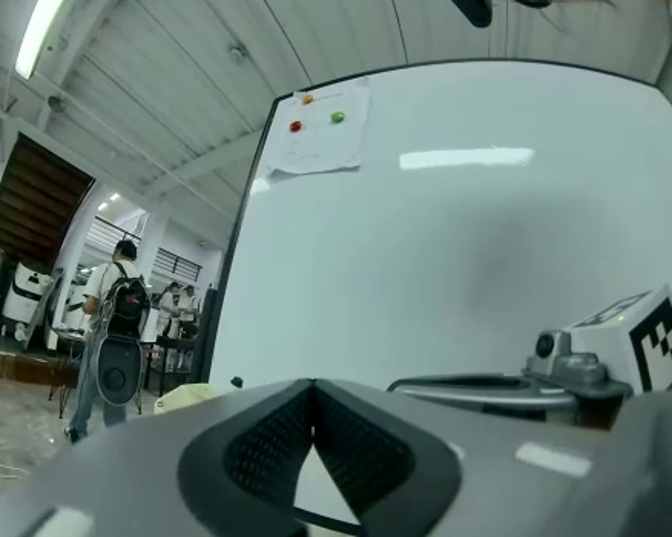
camera distance difference the spot at (129, 94) vs the spot at (256, 160)	76 centimeters
the spot at (235, 191) to the spot at (129, 94) straight line	159 centimeters
nearer the camera, the spot at (198, 230) or the spot at (447, 296)	the spot at (447, 296)
which farther the spot at (235, 191) vs the spot at (375, 174)	the spot at (235, 191)
